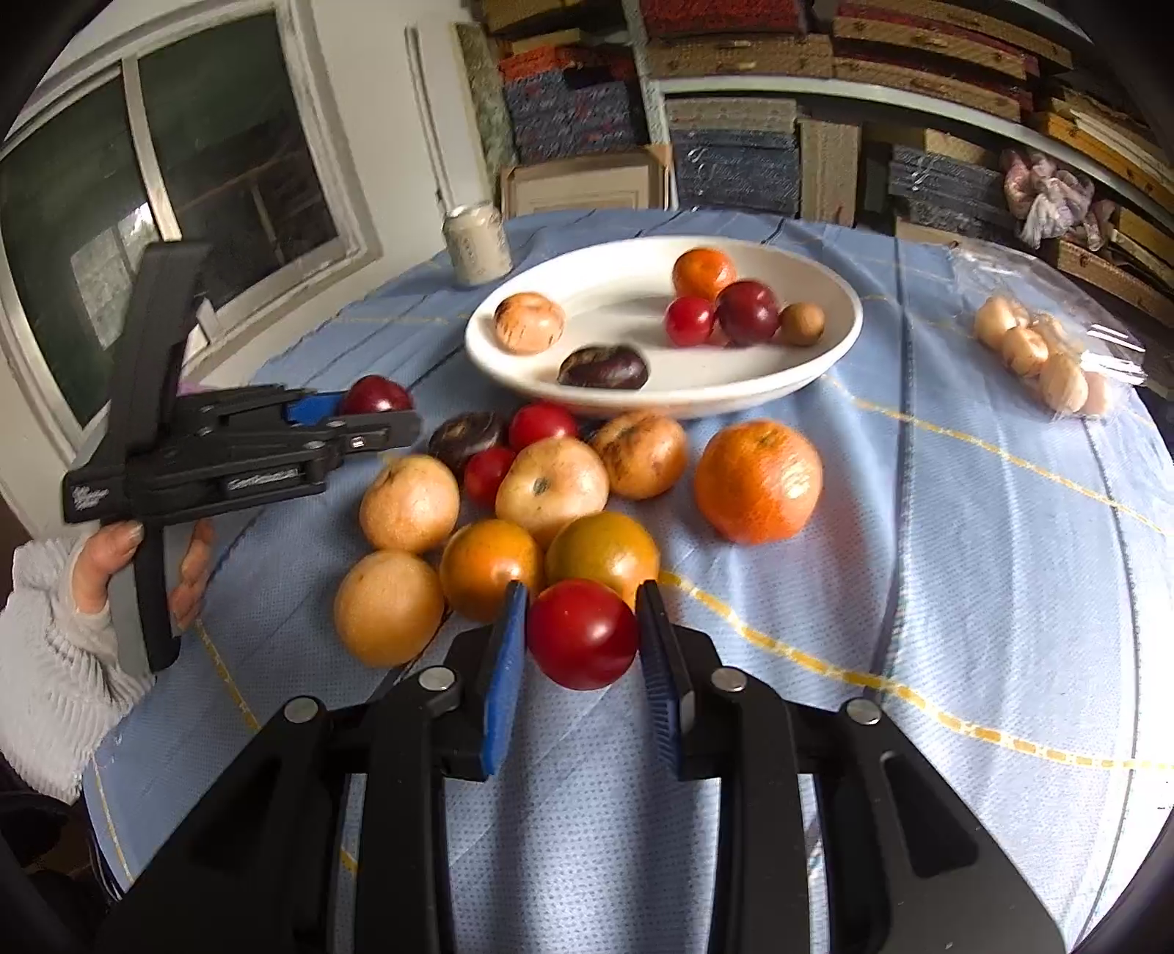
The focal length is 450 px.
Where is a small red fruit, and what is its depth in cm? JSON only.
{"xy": [582, 633], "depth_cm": 10.7}
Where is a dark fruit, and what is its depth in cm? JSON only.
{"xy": [602, 366], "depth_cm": 22.5}
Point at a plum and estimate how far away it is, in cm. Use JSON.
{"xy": [377, 397], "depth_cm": 21.9}
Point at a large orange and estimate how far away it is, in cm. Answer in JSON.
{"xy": [757, 482], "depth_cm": 14.7}
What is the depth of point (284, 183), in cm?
95.1
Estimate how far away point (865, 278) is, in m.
0.33
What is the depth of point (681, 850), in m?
0.10
